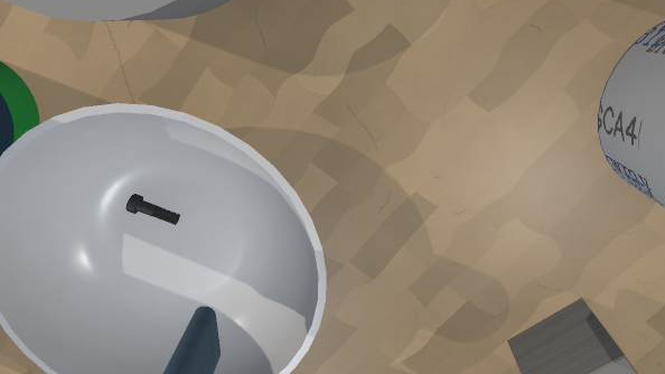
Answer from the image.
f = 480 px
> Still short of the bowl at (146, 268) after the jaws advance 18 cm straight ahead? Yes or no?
No.
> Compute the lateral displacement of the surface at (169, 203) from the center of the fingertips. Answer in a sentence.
My estimate is 10.2 cm left.
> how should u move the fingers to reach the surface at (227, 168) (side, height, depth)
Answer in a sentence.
I'd say 7.5 cm left, 0.1 cm up and 9.6 cm forward.
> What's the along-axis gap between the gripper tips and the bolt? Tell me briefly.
9.4 cm ahead.
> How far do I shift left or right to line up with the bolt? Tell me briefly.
10.8 cm left.
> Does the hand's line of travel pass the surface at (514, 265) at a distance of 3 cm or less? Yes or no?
No.
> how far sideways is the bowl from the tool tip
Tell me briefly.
Best guess: 11.7 cm left.
